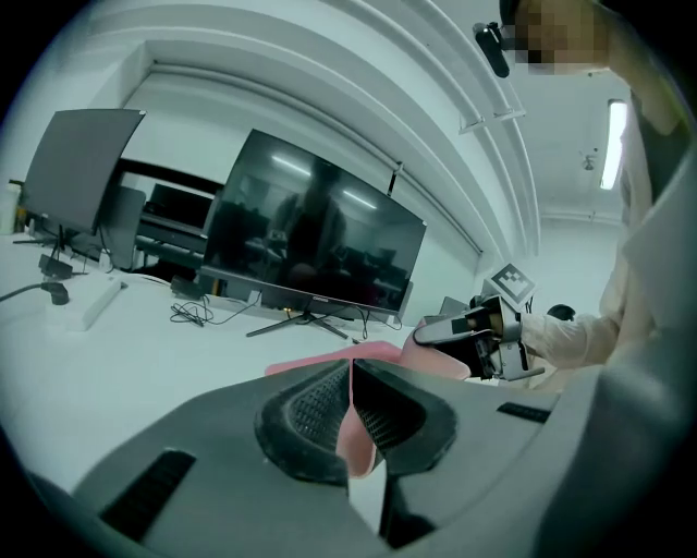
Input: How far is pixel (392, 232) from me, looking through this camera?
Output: Approx. 51.0 cm.
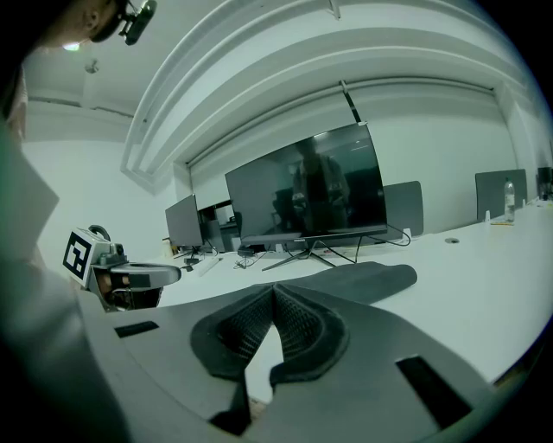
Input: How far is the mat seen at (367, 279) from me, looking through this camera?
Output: Approx. 30.8 cm.
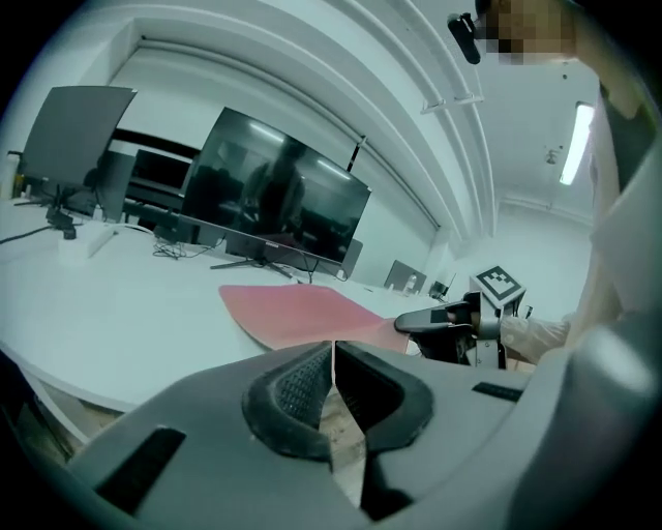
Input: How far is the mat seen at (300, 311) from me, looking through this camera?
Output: Approx. 37.4 cm.
